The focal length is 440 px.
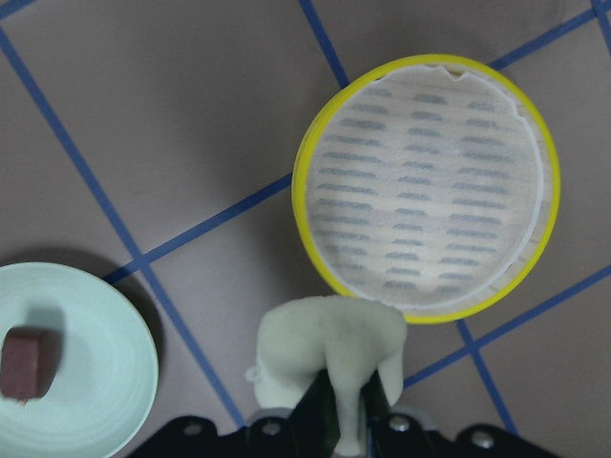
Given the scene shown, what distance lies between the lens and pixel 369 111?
1.189ft

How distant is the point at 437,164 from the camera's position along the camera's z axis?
0.38 meters

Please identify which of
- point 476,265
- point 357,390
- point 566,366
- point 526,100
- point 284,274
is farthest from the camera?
point 566,366

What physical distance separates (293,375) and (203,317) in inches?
10.91

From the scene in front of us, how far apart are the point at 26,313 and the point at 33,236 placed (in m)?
0.07

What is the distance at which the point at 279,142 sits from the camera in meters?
0.40

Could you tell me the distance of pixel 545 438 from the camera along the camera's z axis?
475 millimetres

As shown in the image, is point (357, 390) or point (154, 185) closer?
point (357, 390)

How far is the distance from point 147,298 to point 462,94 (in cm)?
33.3

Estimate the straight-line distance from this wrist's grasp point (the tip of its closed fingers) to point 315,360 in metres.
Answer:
0.01

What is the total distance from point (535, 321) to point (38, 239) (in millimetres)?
487

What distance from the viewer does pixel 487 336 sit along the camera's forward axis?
0.45 m

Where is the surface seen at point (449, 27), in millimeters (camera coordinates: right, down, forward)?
(126, -182, 398)

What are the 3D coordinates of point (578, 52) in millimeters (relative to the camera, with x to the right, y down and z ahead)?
(252, -165, 413)

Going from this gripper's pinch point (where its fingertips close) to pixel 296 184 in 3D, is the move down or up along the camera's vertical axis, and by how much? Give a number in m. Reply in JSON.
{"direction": "up", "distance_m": 0.094}

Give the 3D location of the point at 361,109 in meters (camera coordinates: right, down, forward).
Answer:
(0.042, -0.097, 0.361)

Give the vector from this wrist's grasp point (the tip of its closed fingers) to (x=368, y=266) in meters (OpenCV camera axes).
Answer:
(0.039, -0.025, 0.228)

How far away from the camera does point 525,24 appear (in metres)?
0.40

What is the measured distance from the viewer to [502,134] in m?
0.37

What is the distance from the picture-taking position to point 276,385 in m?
0.17

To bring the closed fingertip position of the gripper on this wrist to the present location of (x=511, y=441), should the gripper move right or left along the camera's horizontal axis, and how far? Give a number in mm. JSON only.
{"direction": "right", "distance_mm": 36}

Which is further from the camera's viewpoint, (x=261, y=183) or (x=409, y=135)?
(x=261, y=183)

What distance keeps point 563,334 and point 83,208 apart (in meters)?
0.49

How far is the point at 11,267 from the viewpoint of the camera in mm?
376

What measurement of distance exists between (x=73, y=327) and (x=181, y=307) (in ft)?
0.33

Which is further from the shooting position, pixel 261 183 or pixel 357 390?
pixel 261 183

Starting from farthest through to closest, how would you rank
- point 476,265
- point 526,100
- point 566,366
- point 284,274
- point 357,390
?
point 566,366 > point 284,274 > point 476,265 > point 526,100 > point 357,390
